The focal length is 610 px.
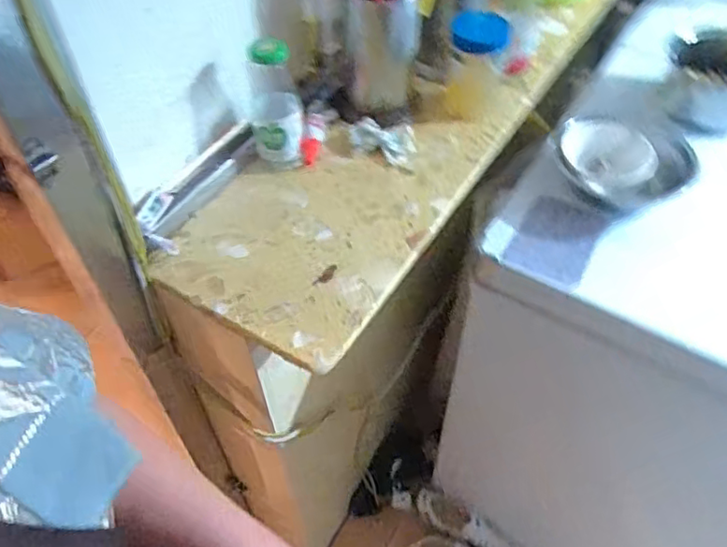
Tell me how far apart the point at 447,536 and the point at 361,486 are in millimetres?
207

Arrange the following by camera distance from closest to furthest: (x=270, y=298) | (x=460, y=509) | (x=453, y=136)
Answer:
1. (x=270, y=298)
2. (x=453, y=136)
3. (x=460, y=509)

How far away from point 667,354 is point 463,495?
70.2cm

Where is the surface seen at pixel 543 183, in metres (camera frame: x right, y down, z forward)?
(0.233, -0.117, 0.794)

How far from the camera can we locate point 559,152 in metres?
0.79

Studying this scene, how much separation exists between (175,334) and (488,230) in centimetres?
43.1

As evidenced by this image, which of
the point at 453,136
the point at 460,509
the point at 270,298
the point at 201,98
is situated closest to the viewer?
the point at 270,298

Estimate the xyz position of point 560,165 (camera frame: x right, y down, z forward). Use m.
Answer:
(0.254, -0.139, 0.787)

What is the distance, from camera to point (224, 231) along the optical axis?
28.02 inches

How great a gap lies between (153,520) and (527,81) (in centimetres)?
70.9

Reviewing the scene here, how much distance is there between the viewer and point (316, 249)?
0.69 meters

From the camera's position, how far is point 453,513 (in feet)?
4.29

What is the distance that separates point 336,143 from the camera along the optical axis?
0.79 m

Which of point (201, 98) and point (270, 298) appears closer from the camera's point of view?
point (270, 298)

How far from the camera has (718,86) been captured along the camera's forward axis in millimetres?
876

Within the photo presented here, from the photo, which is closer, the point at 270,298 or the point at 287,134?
the point at 270,298

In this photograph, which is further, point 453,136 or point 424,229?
point 453,136

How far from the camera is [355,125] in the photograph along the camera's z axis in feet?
2.63

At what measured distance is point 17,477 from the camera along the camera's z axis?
0.724 feet

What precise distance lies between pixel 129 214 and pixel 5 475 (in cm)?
47.9

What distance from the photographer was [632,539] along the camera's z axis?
3.850 feet

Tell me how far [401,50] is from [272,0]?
0.18 meters

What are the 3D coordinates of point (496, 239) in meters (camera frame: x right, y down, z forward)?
(0.163, -0.042, 0.751)
